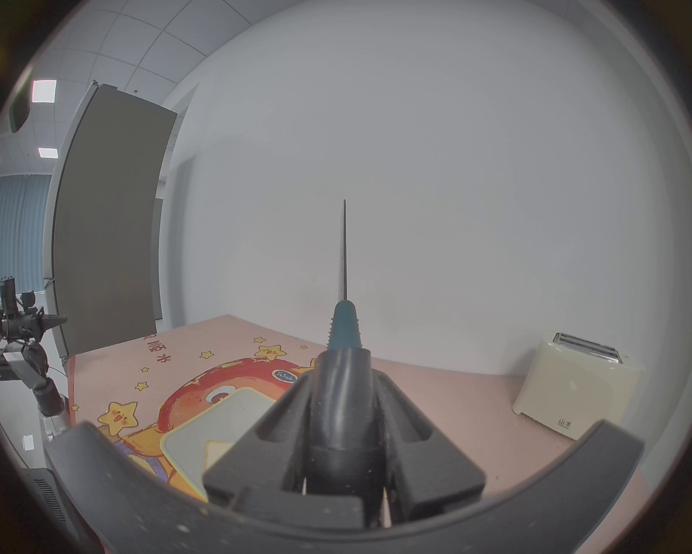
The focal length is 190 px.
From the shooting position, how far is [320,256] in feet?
1.70

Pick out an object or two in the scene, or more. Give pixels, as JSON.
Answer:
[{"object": "blade", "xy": [343, 255]}]

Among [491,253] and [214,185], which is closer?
[491,253]

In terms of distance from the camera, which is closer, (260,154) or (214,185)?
(260,154)

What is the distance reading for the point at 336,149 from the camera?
47.5 centimetres

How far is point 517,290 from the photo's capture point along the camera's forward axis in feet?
1.15

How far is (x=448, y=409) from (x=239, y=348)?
0.52m

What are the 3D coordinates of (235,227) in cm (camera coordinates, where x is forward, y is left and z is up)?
(63.2, 41.5, 18.7)

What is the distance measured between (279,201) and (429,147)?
46.0cm

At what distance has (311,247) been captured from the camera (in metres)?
0.53

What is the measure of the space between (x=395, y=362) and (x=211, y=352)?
48.5 centimetres

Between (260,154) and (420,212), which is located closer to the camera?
(420,212)

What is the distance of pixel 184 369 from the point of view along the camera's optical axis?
12.16 inches

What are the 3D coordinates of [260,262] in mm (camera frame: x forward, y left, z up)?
(597, 285, 49)

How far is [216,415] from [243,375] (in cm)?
12.6

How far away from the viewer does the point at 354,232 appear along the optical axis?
0.48 metres

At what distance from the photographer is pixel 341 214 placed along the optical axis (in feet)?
1.60

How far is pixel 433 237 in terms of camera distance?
418 mm
